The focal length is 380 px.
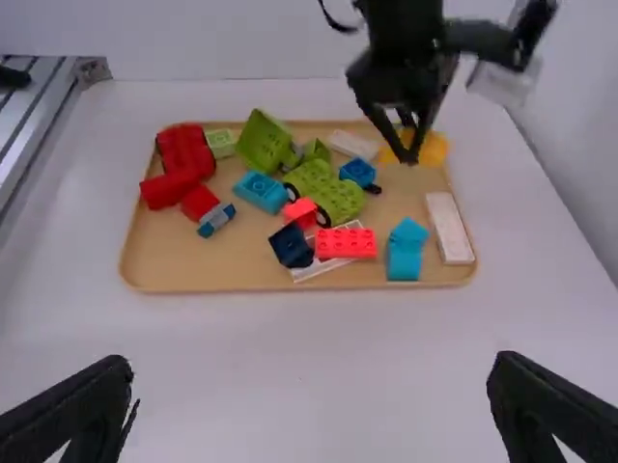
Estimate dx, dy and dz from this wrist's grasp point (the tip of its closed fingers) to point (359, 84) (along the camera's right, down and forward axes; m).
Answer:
(0.038, -0.153, 0.199)

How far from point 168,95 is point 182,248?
304 mm

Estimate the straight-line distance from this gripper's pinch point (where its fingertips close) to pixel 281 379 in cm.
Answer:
26.0

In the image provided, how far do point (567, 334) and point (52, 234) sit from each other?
1.823 ft

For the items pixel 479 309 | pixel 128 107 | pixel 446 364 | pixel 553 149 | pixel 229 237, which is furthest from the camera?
pixel 128 107

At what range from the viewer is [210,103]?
0.58m

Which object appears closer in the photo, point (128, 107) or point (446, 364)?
point (446, 364)

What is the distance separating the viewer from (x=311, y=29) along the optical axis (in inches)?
22.49

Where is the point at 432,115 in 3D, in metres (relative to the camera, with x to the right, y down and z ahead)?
(0.100, -0.099, 0.309)

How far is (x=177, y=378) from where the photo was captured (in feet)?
1.09

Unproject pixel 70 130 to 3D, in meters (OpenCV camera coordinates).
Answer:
(-0.338, -0.149, 0.530)

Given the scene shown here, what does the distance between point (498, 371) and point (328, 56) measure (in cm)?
60.8

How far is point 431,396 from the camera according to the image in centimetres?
33.3

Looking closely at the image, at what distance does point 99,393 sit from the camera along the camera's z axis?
82 millimetres

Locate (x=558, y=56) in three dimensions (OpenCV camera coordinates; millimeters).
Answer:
(341, -247, 515)

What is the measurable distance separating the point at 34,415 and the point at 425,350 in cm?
34.2

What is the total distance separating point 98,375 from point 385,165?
46.3 centimetres

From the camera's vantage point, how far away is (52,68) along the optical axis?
558 mm

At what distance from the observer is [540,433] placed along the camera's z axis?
0.08 meters

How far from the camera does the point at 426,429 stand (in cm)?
31.6

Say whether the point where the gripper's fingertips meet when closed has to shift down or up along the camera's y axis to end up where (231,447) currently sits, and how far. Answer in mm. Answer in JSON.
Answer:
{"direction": "down", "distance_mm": 136}

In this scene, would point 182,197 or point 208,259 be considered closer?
point 208,259

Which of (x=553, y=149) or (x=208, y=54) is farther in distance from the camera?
(x=208, y=54)

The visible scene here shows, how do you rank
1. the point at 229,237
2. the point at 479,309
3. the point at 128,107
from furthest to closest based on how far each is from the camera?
the point at 128,107
the point at 229,237
the point at 479,309

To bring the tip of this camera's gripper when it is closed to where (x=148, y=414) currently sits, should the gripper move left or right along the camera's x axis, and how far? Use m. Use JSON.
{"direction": "left", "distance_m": 0.137}

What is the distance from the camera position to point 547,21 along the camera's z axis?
0.28 m

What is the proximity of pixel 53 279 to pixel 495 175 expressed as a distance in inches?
21.38
